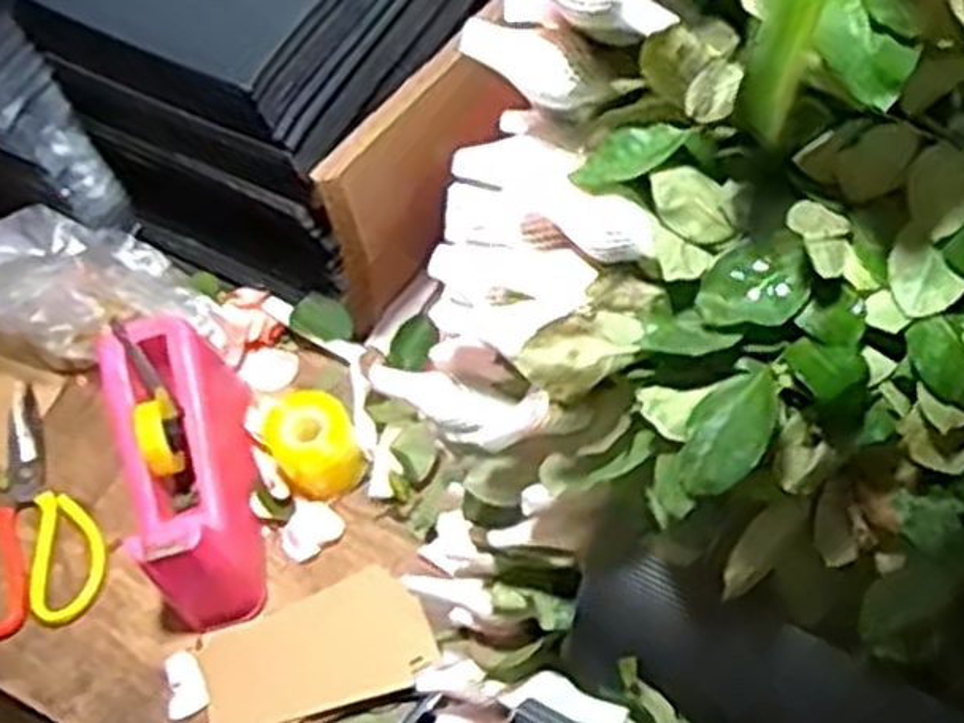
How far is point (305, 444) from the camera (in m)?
0.791
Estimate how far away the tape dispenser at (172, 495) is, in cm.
78.7
